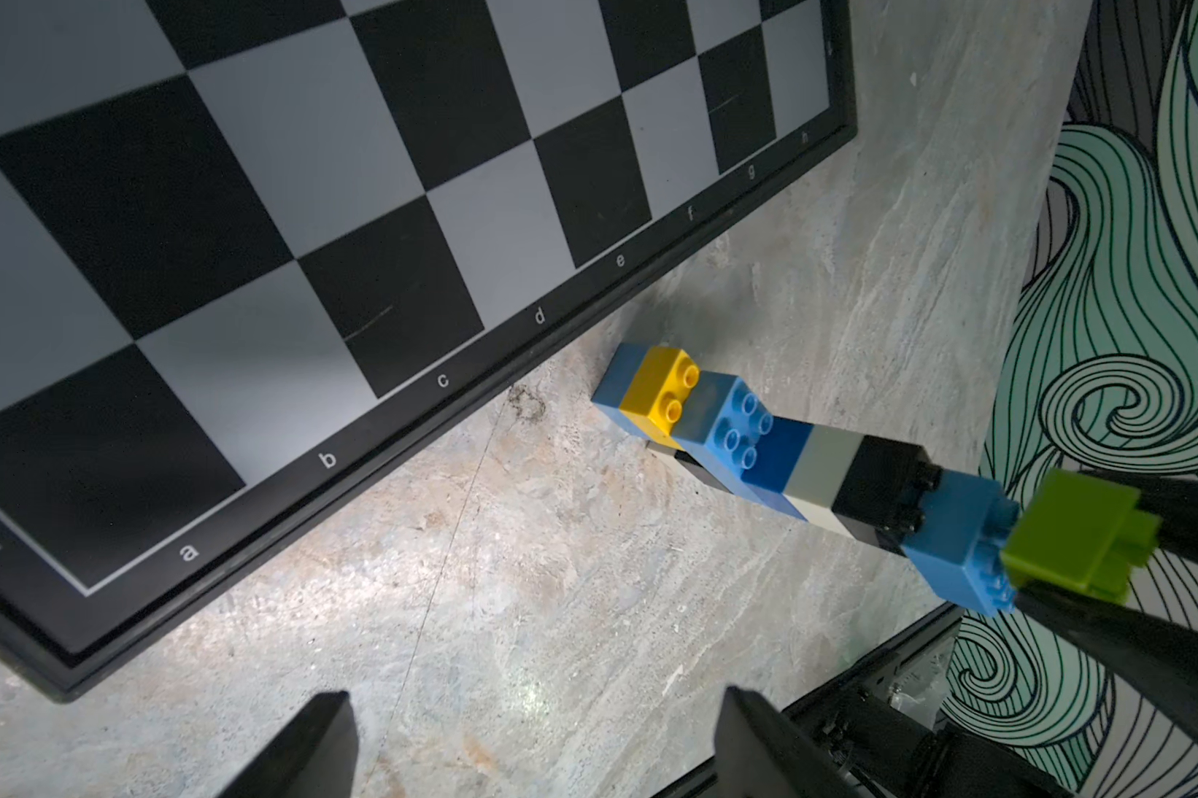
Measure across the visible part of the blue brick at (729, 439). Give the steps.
True size ≈ 3.5 cm
Endpoints: (705, 467), (761, 404)
Size in pixels = √((761 − 705)² + (467 − 404)²) = 84 px
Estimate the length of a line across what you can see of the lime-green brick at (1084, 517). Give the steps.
True size ≈ 3.7 cm
Endpoints: (1071, 590), (1092, 477)
Size in pixels = √((1092 − 1071)² + (590 − 477)²) = 115 px
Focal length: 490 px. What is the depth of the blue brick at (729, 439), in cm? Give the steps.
Distance from the camera = focal length × true size / size in pixels = 490 × 3.5 / 84 = 20.4 cm
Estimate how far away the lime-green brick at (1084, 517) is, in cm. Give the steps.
Distance from the camera = focal length × true size / size in pixels = 490 × 3.7 / 115 = 15.8 cm
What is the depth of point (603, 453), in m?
0.248
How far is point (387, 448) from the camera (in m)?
0.145
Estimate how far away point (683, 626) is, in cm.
31.5
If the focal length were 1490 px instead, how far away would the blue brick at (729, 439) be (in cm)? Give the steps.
Distance from the camera = focal length × true size / size in pixels = 1490 × 3.5 / 84 = 62.1 cm
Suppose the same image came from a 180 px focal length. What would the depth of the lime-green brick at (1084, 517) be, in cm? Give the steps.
Distance from the camera = focal length × true size / size in pixels = 180 × 3.7 / 115 = 5.8 cm
